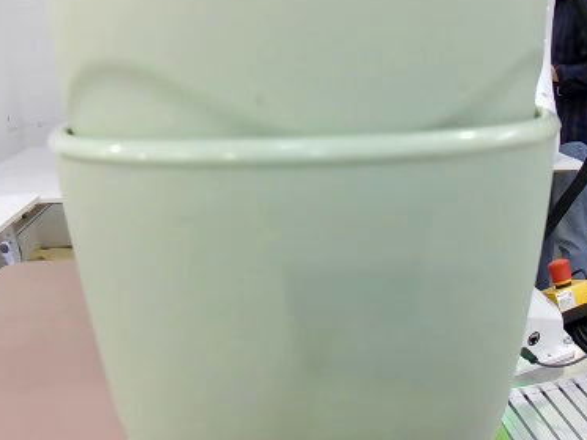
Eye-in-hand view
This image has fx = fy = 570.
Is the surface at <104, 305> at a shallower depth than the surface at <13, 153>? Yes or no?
Yes
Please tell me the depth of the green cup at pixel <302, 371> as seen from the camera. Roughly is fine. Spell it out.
Seventy-one millimetres
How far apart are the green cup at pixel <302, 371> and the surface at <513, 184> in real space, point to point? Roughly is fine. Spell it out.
Thirty-six millimetres
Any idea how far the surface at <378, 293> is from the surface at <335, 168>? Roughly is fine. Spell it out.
Seventeen millimetres
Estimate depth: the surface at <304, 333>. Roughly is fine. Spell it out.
Sixty-nine millimetres
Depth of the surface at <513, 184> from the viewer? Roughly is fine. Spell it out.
Sixty-eight millimetres
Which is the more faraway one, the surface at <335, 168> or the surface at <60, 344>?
The surface at <60, 344>
